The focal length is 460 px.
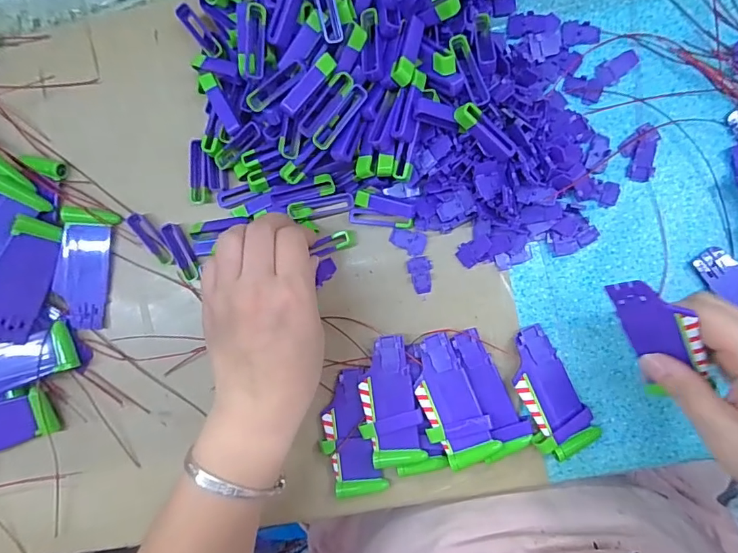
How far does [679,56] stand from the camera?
1.000 ft

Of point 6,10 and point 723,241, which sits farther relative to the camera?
point 6,10

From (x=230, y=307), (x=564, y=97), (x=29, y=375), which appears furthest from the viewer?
(x=29, y=375)

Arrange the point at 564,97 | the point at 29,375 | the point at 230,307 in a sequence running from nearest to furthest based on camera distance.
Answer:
the point at 230,307 → the point at 564,97 → the point at 29,375

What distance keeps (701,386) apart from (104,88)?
0.456m

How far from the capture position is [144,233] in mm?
363

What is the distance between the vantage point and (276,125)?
318 mm

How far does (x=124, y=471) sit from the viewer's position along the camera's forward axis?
0.372m

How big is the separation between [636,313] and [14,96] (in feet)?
1.560

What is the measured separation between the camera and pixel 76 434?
0.379m

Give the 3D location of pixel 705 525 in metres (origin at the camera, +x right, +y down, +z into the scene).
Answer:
(0.302, 0.223, 0.389)

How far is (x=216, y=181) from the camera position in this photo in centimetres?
35.5

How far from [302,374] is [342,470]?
0.347 feet

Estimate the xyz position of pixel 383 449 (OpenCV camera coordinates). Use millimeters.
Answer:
(11, 123, 326)

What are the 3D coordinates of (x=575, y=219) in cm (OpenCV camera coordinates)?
(14.6, -4.0, 31.5)

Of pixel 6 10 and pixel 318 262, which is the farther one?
pixel 6 10

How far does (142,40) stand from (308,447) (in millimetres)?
333

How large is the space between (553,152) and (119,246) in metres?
0.327

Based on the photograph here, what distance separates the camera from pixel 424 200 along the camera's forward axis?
326 millimetres

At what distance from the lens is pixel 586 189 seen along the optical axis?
0.310 meters

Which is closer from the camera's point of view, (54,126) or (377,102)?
(377,102)

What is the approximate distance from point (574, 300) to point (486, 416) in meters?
0.103

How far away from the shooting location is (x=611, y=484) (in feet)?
1.074
